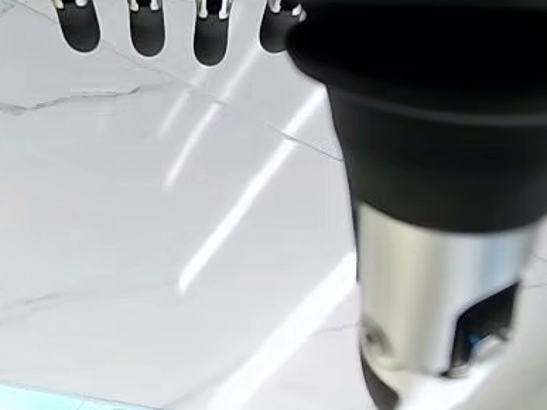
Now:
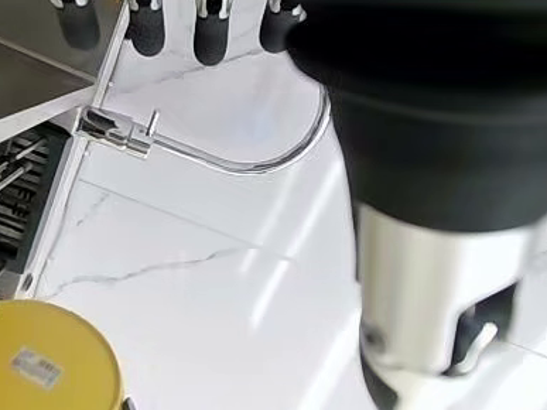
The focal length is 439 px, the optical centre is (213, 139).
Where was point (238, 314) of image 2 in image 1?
[159, 155]
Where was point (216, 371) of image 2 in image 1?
[132, 207]
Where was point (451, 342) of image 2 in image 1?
on the gripper
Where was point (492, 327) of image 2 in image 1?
on the gripper
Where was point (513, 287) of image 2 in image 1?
on the gripper
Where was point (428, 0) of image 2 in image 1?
on the gripper
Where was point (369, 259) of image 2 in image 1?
on the gripper
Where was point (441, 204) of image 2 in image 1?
on the gripper
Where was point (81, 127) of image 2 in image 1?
out of view
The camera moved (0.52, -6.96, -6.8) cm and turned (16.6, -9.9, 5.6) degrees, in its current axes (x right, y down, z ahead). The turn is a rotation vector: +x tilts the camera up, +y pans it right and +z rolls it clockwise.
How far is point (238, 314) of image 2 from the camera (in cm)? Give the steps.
Same point in image 1: (159, 155)
Lens distortion: small
Without the rotation = (159, 155) rotated by (-16.6, 9.9, -5.6) degrees = (243, 289)
Disparity in y = 289 - 314 = -25 px
Pixels from centre = 289 - 139 = 150 px
Depth = (focal length · move down - pixels from centre · move ahead) / disparity = (439 · (-6.96) - 150 · (-6.8)) / (-25) = (-3055.44 - (-1020)) / (-25) = -2035.44 / (-25) = 81.4 cm
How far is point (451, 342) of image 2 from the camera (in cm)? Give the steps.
Same point in image 1: it moves with the camera, so can't triangulate
Estimated depth ≈ 6.8 cm
